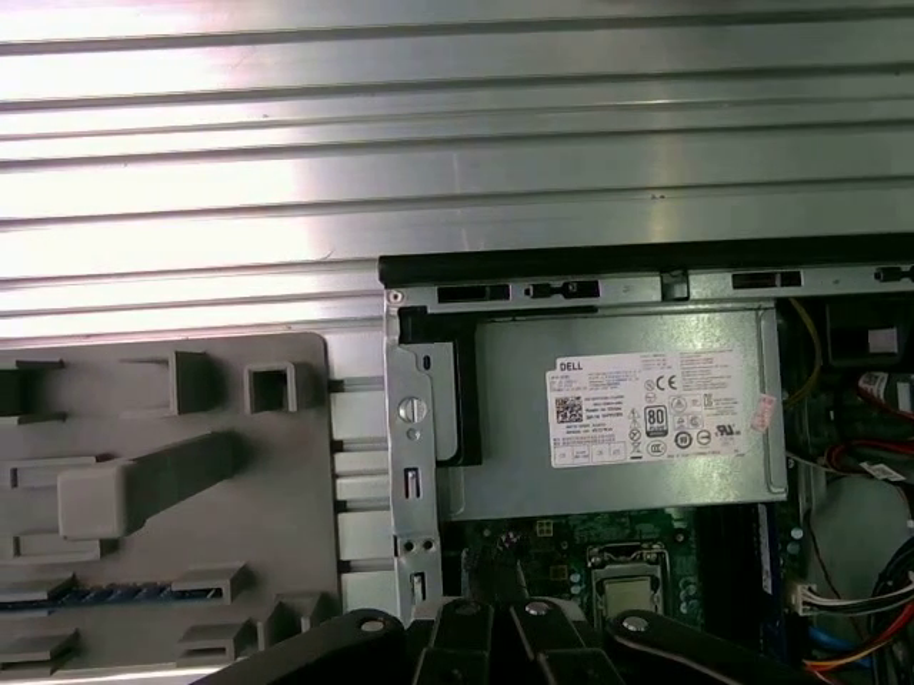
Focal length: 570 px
Operator: Poking the grey holder block at x=194, y=384 so it moves toward the image's vertical centre line: right or left side?
Robot: Left
Operator: Would someone who claims the grey holder block at x=194, y=384 lies right of the image centre be mistaken?
Robot: Yes
